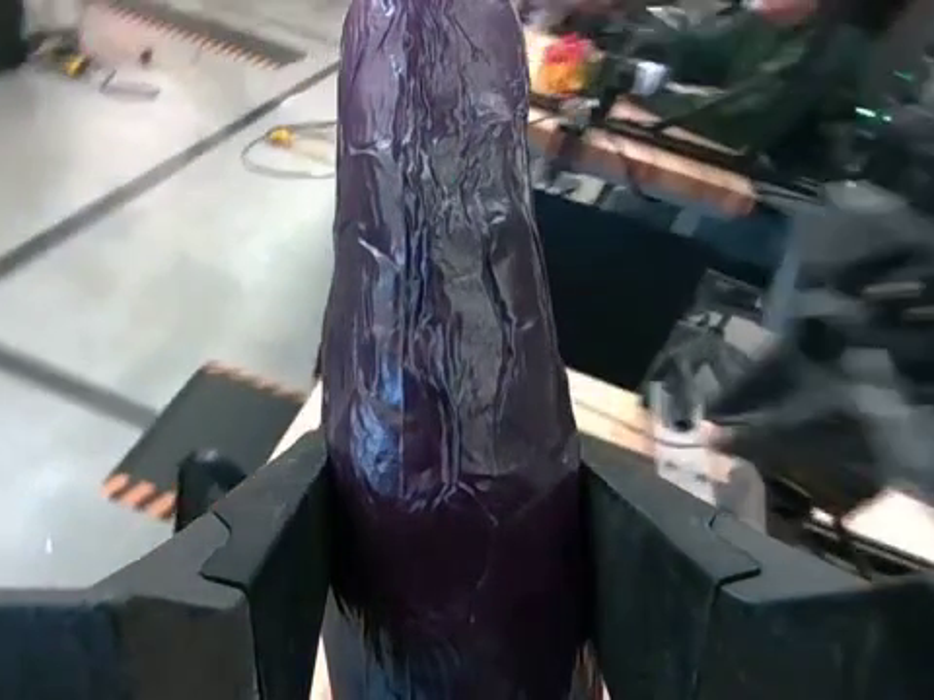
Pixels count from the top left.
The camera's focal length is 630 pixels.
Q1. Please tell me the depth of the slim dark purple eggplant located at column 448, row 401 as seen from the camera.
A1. 8.2 centimetres

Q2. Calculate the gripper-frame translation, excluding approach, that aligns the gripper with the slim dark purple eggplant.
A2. left 0.3 centimetres, then up 2.2 centimetres

